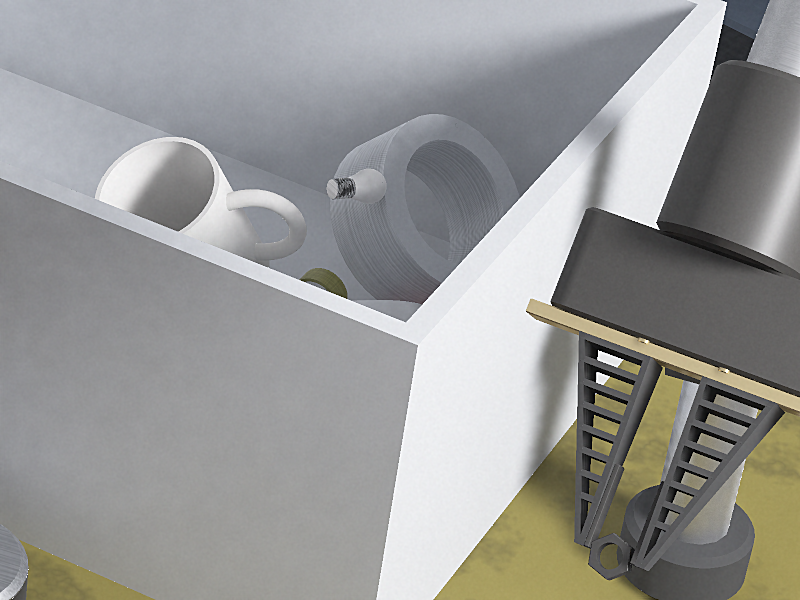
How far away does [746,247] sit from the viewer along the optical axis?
1.206 metres

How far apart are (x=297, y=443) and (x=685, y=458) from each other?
1.106 feet

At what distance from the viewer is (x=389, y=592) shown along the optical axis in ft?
5.142

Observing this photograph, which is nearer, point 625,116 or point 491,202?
point 625,116

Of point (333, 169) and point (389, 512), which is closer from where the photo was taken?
point (389, 512)

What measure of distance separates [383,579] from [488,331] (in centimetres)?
13.4

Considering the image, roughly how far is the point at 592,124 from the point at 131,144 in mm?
422

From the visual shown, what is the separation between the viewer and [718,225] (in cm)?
120.7

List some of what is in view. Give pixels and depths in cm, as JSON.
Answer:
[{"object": "nut", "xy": [596, 551], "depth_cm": 122.5}, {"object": "bulb", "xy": [359, 187], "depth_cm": 174.2}]

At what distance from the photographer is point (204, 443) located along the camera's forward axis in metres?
1.551

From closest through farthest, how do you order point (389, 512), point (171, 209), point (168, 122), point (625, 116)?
point (389, 512)
point (625, 116)
point (171, 209)
point (168, 122)

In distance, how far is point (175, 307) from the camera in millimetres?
1516

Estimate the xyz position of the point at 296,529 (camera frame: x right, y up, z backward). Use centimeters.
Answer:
(-5.2, -11.4, -155.2)

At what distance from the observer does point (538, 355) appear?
1.666 metres

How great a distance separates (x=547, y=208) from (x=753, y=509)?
0.267 metres

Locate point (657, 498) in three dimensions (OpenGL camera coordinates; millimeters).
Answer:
(101, -78, -1221)

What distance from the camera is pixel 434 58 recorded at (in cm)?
185.7

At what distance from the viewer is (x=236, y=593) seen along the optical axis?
159.2 centimetres
